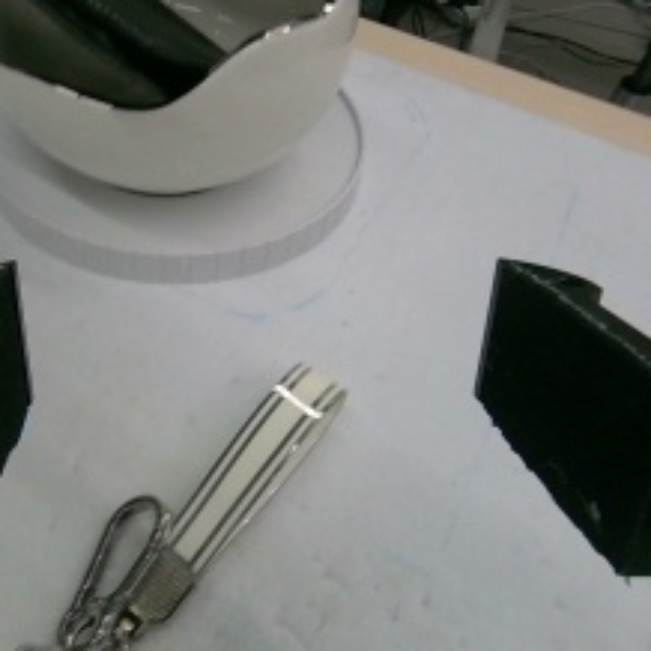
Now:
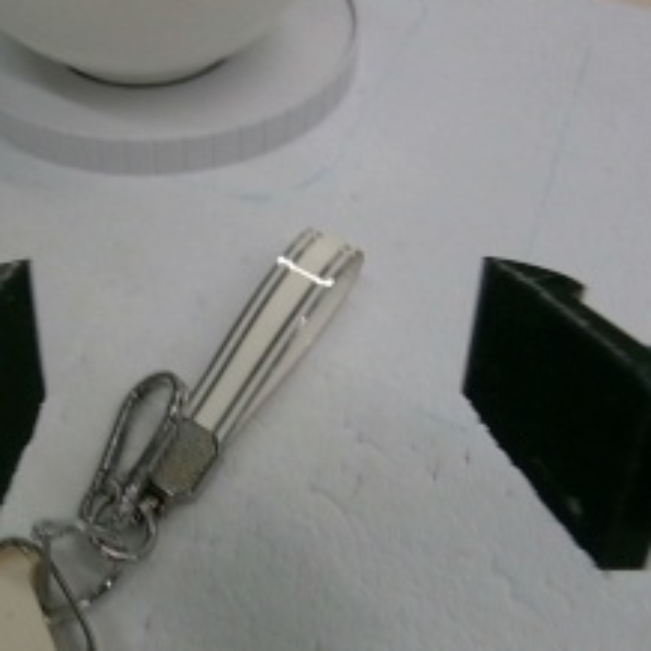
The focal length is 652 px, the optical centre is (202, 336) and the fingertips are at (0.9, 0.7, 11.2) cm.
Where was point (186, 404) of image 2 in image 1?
[169, 530]
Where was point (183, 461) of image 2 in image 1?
[159, 590]
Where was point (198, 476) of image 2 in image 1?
[173, 605]
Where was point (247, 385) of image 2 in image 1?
[230, 513]
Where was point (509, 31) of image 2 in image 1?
[504, 164]
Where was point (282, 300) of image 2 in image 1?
[274, 427]
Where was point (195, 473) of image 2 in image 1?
[170, 602]
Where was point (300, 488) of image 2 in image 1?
[266, 621]
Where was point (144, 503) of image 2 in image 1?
[120, 627]
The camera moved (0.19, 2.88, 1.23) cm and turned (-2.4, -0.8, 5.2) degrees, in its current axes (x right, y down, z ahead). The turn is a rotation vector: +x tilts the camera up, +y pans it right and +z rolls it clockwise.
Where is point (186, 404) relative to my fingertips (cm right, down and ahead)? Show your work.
Same point in image 1: (169, 530)
Lens distortion: small
Corrected for the turn = (169, 530) rotated by (2.4, 0.8, -5.2) degrees = (195, 502)
Parallax in y = 502 - 404 = 98 px
Pixels from centre = 502 - 336 = 166 px
Depth = (focal length · move down - pixels from centre · move ahead) / parallax = (652 · 2.88 - 166 · 1.23) / 98 = (1877.76 - 204.18) / 98 = 1673.58 / 98 = 17.1 cm
Right of the camera = (x - centre x) · depth / focal length = (186 - 202) · 17.1 / 652 = -0.4 cm
Down from the camera = (y - centre y) · depth / focal length = (404 - 336) · 17.1 / 652 = 1.8 cm
Offset = (right, down, depth) - fingertips = (-0.4, 1.8, 17.1) - (0.9, 0.7, 11.2) = (-1.3, 1.1, 5.9) cm
Is that point where the fingertips would close? no
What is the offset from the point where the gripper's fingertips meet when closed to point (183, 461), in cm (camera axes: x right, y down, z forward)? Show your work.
Same point in image 1: (159, 590)
Lens distortion: small
Corrected for the turn = (159, 590) rotated by (2.4, 0.8, -5.2) degrees = (190, 561)
Parallax in y = 561 - 461 = 100 px
Pixels from centre = 561 - 336 = 225 px
Depth = (focal length · move down - pixels from centre · move ahead) / parallax = (652 · 2.88 - 225 · 1.23) / 100 = (1877.76 - 276.75) / 100 = 1601.01 / 100 = 16.0 cm
Right of the camera = (x - centre x) · depth / focal length = (183 - 202) · 16.0 / 652 = -0.5 cm
Down from the camera = (y - centre y) · depth / focal length = (461 - 336) · 16.0 / 652 = 3.1 cm
Offset = (right, down, depth) - fingertips = (-0.5, 3.1, 16.0) - (0.9, 0.7, 11.2) = (-1.4, 2.4, 4.8) cm
Is that point where the fingertips would close? no
